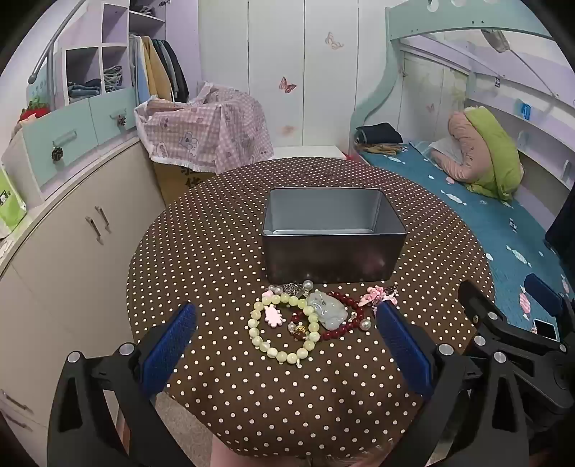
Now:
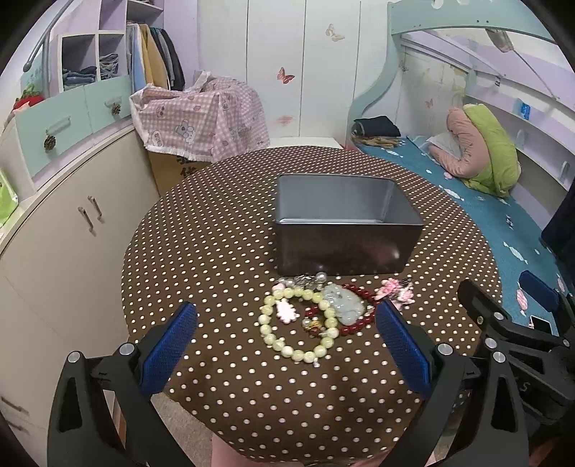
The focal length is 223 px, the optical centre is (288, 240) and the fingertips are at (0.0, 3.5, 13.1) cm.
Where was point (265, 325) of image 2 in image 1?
[253, 328]
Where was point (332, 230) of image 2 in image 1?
[319, 241]
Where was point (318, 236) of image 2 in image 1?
[306, 247]
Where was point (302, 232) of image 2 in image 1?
[289, 243]
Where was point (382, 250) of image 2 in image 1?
[368, 259]
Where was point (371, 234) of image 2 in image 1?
[357, 244]
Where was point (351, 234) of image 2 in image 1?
[337, 244]
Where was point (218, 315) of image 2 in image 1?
[212, 318]
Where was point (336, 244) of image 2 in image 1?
[323, 254]
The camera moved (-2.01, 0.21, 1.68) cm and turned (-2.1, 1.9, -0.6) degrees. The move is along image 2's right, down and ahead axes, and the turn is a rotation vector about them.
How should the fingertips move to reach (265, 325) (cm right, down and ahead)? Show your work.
Same point in image 1: (253, 328)
Lens distortion: small
Corrected for the turn = (253, 328) rotated by (2.1, -1.9, 0.6) degrees = (245, 319)
Disparity in x = 245 − 265 = -20 px
Pixels from centre = 245 − 288 = -43 px
Depth = (focal length × move right − pixels from centre × move ahead) / disparity = (223 × (-2.01) − (-43) × 1.68) / (-20) = (-448.23 − (-72.24)) / (-20) = -375.99 / (-20) = 18.8 cm
Right of the camera ≈ -2.1 cm
Down from the camera ≈ 7.5 cm
Offset = (right, down, depth) − fingertips = (-2.1, 7.5, 18.8) − (0.0, 3.5, 13.1) = (-2.1, 4.0, 5.7) cm
If I closed now, would that point be between the fingertips? no
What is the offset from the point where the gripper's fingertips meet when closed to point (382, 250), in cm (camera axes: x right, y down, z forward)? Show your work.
Same point in image 1: (368, 259)
Lens distortion: too large to triangulate
Depth by eye ≈ 20.6 cm
Right of the camera ≈ 9.4 cm
Down from the camera ≈ 1.0 cm
Offset = (right, down, depth) − fingertips = (9.4, 1.0, 20.6) − (0.0, 3.5, 13.1) = (9.4, -2.5, 7.5) cm
If I closed now, would that point be between the fingertips? no
